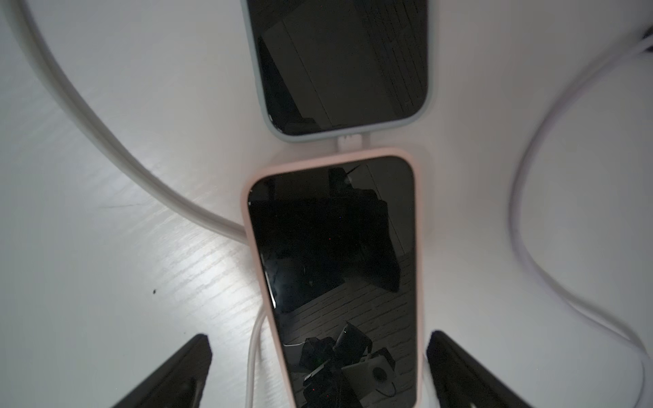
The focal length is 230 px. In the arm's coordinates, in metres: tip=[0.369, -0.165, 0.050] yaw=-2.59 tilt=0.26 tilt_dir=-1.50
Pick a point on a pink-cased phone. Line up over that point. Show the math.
Pink-cased phone: pixel (332, 254)
Where the gripper would land: (316, 302)
Offset right in the picture ≈ 0.008 m
Offset up in the picture ≈ 0.026 m
Picture right, in the arm's axes = (cos(yaw), sin(yaw)) = (cos(-2.59), sin(-2.59)) = (-0.852, -0.524)
Picture up, in the arm's axes = (-sin(yaw), cos(yaw)) = (0.524, -0.852)
Move = offset right × picture right + offset up × picture up = 0.008 × (-0.852, -0.524) + 0.026 × (0.524, -0.852) = (0.007, -0.026) m
Goal = tip + move = (0.369, -0.165) + (0.007, -0.026) = (0.376, -0.191) m
Distance to move = √(0.007² + (-0.026)²) = 0.027 m
Lined up already (within 0.02 m)? 0.027 ≥ 0.02, so no
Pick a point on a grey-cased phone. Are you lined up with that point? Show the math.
Grey-cased phone: pixel (342, 67)
Where the gripper would land: (316, 302)
Offset right in the picture ≈ 0.013 m
Offset up in the picture ≈ 0.103 m
Picture right, in the arm's axes = (cos(yaw), sin(yaw)) = (cos(-2.59), sin(-2.59)) = (-0.852, -0.524)
Picture up, in the arm's axes = (-sin(yaw), cos(yaw)) = (0.524, -0.852)
Move = offset right × picture right + offset up × picture up = 0.013 × (-0.852, -0.524) + 0.103 × (0.524, -0.852) = (0.043, -0.095) m
Goal = tip + move = (0.369, -0.165) + (0.043, -0.095) = (0.412, -0.260) m
Distance to move = √(0.043² + (-0.095)²) = 0.104 m
Lined up (within 0.02 m)? 0.104 ≥ 0.02, so no
